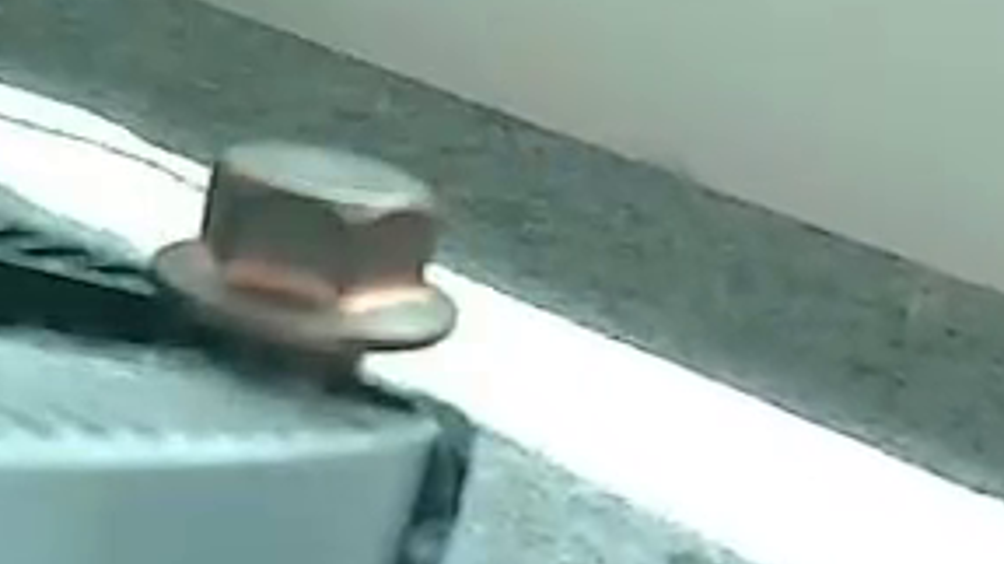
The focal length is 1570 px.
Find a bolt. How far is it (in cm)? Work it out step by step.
Location: (313, 253)
Edge pixels: (304, 148), (304, 355)
Span in pixels = 355 - 148 = 207 px
True span: about 1.4 cm
Distance = focal length * true span / span in pixels = 1570 * 1.4 / 207 = 10.6 cm
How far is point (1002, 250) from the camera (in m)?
0.454
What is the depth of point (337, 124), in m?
0.497
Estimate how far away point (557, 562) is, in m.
0.332
